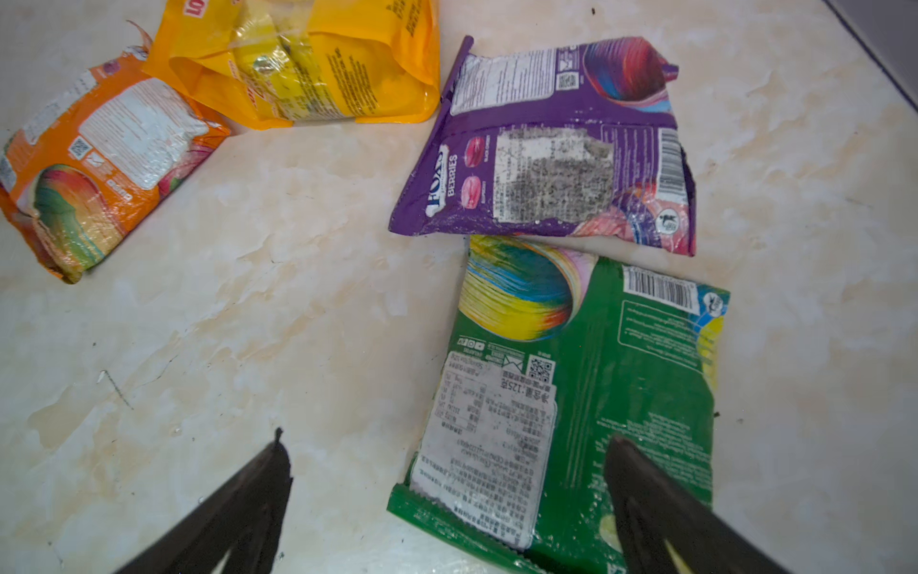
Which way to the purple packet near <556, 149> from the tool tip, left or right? Right, no doubt.
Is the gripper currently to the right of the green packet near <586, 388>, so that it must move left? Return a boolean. False
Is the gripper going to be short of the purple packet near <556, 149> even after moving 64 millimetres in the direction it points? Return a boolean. True
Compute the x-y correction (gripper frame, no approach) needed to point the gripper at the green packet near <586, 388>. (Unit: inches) Move 2.6 inches right and 0.9 inches down.
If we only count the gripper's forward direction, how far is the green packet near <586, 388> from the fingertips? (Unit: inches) Still 1.8 inches.
